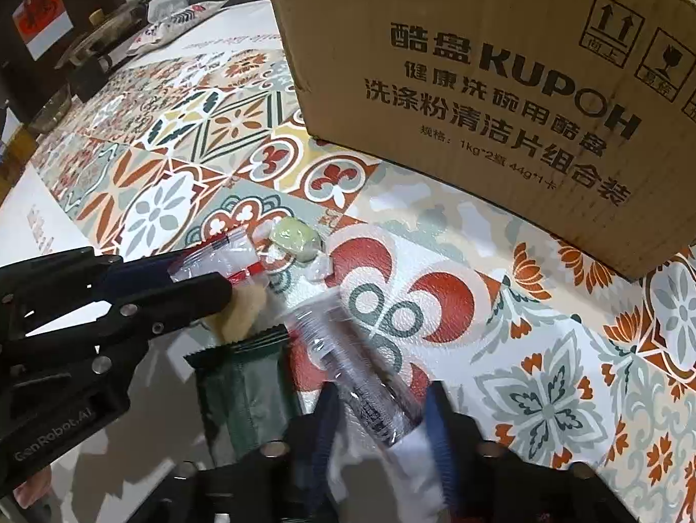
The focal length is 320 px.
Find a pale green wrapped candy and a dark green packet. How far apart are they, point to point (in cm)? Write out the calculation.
Pale green wrapped candy: pixel (290, 238), depth ≈ 15.1 cm
Dark green packet: pixel (244, 392), depth ≈ 12.3 cm
Difference in the image plane ≈ 7.3 cm
Depth difference = 15.1 - 12.3 = 2.8 cm
Total distance = sqrt(difference in the image plane^2 + depth difference^2) = sqrt(7.3^2 + 2.8^2) = 7.8 cm
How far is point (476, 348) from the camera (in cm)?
13.9
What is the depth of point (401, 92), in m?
0.122
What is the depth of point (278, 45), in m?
0.266
